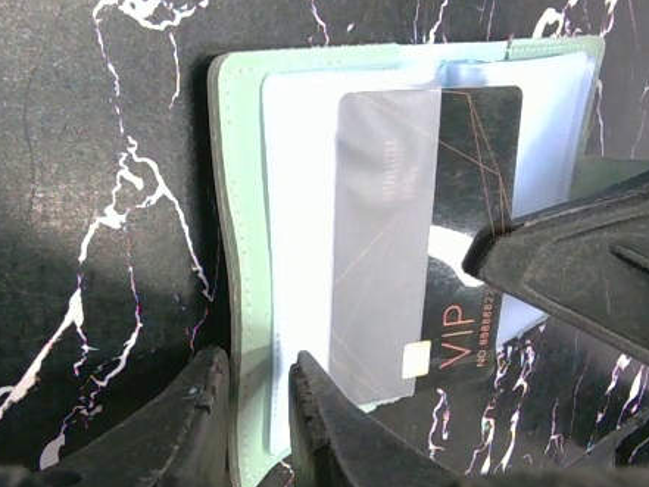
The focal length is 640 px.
### If I'm looking through this camera, how far away is the surface at <602, 434>?
a. 93mm
b. 372mm
c. 186mm
b

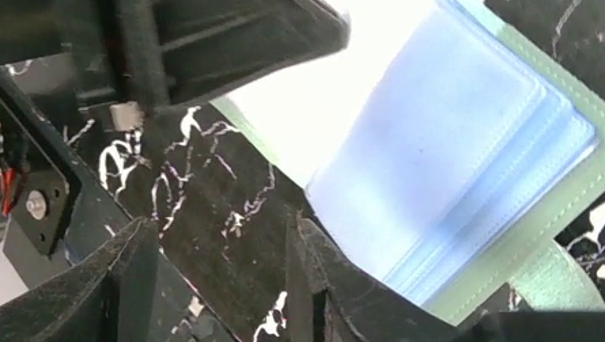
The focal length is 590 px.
### If I'm looking through this camera, how far away is the surface at <377, 198>?
a. 227mm
b. 125mm
c. 69mm
a

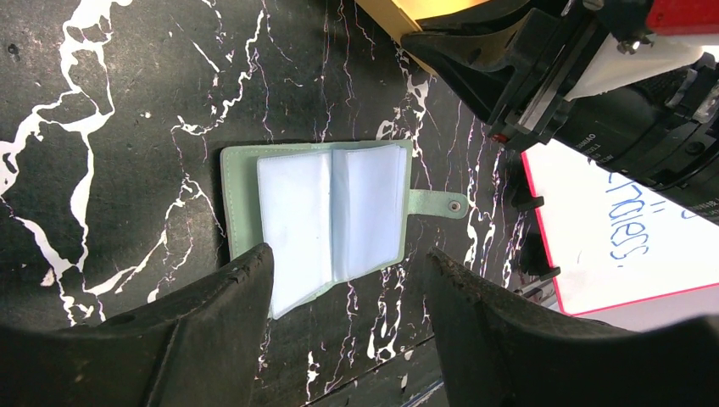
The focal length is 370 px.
### If I'm looking through this camera, how far away is the surface at <566, 217>?
a. 458mm
b. 292mm
c. 718mm
a

